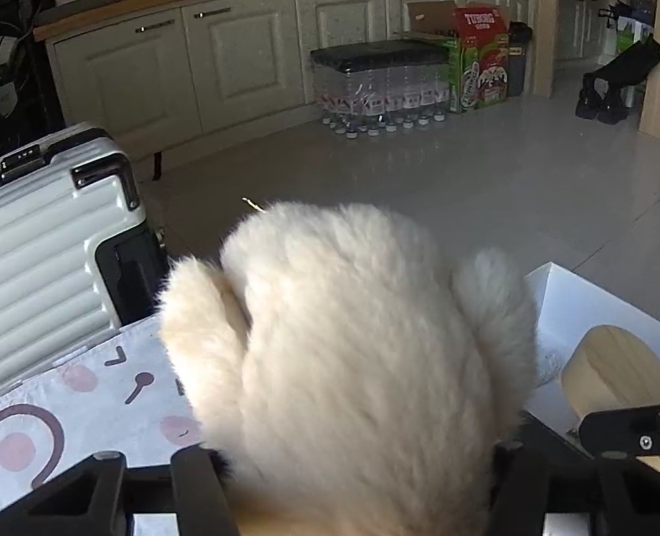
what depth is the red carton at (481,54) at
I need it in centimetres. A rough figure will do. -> 147 centimeters.
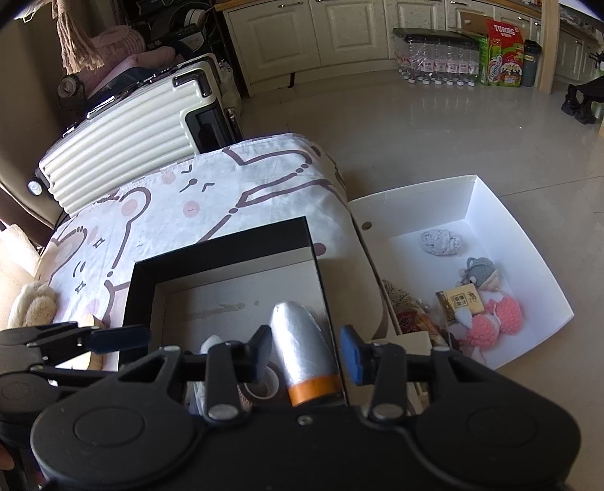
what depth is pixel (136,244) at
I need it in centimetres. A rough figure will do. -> 40 centimeters.
